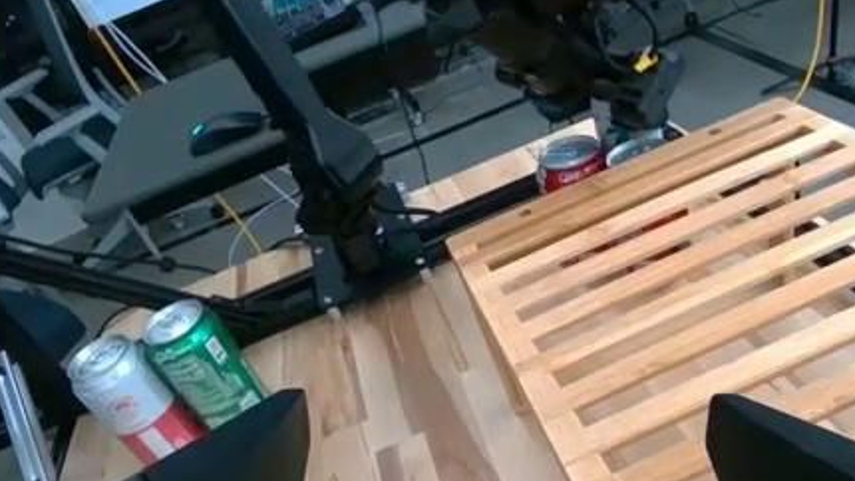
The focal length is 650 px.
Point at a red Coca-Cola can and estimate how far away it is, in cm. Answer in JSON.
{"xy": [573, 158], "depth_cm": 55.7}
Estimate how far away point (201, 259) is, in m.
2.806
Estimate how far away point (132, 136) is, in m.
1.233
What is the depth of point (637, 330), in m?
0.317
